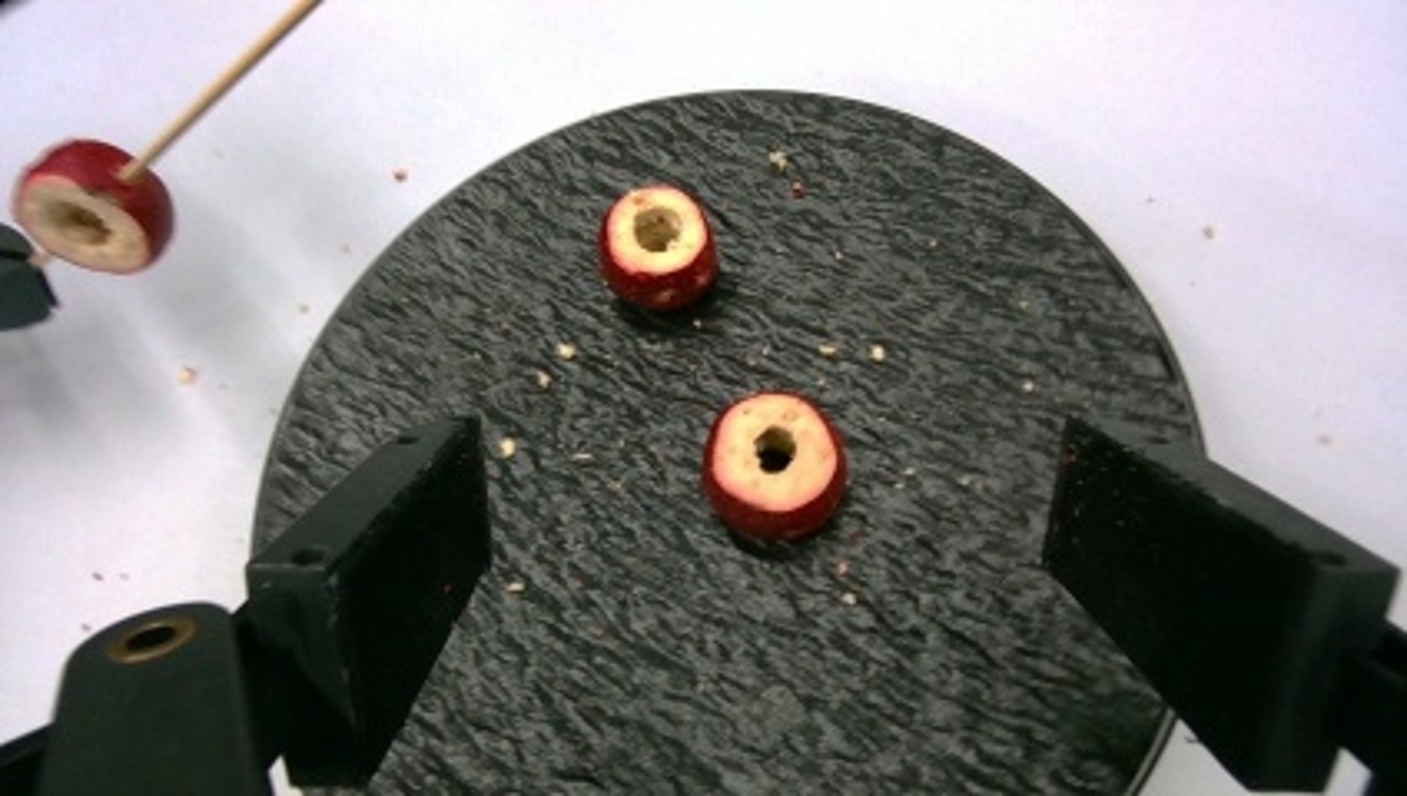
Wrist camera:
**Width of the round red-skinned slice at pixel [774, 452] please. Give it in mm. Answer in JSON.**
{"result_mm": 29}

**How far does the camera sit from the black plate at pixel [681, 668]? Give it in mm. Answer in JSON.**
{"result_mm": 151}

